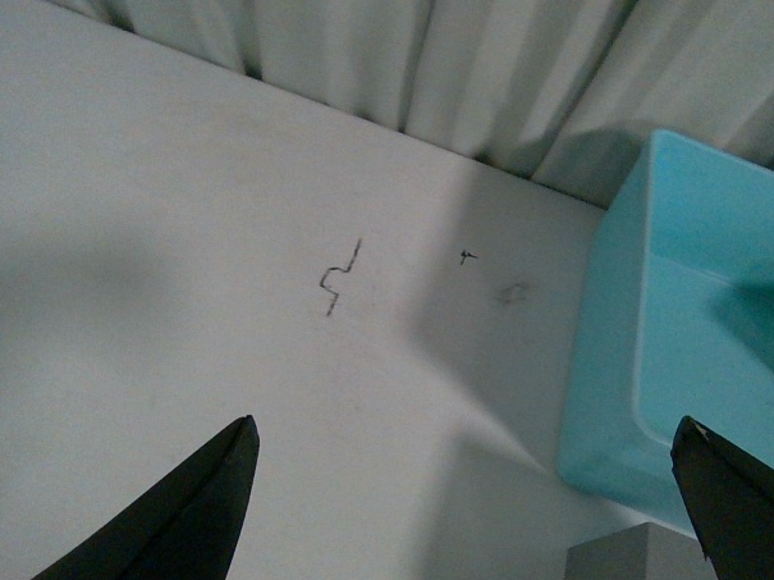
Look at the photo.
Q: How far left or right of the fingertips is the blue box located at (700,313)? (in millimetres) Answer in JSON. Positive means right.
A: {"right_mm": 222}
